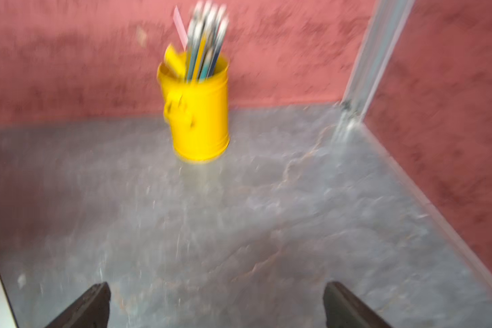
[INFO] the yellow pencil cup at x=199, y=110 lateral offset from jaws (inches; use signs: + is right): -0.8
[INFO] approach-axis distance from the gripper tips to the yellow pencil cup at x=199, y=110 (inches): 8.8
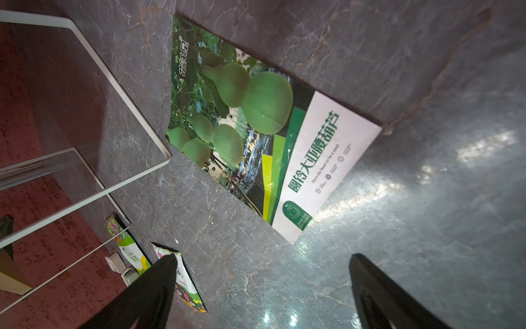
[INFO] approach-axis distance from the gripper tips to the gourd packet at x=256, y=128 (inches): 3.3
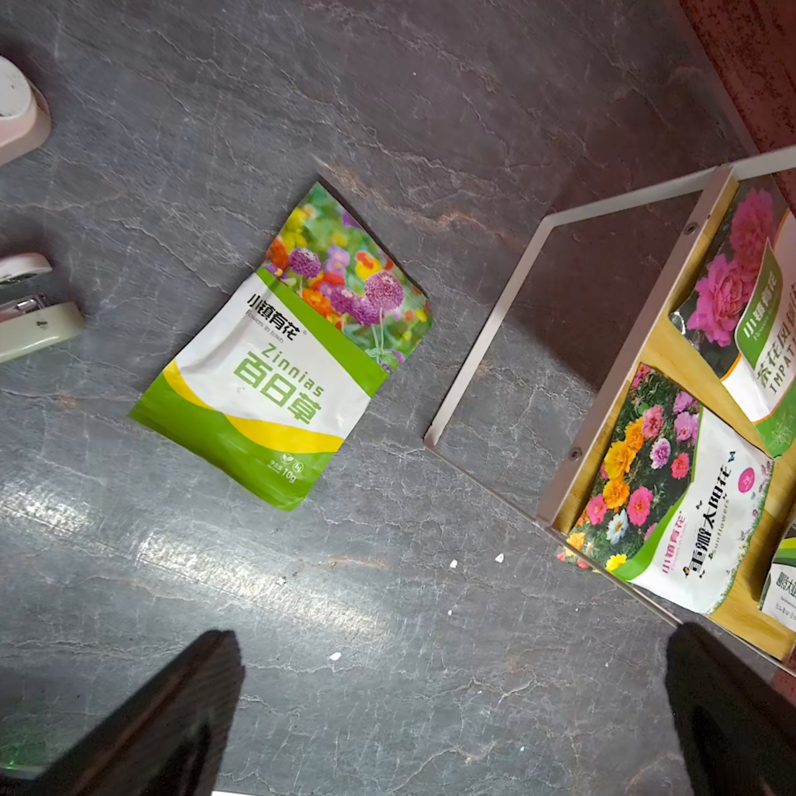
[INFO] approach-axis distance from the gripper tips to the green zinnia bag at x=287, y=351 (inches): 8.3
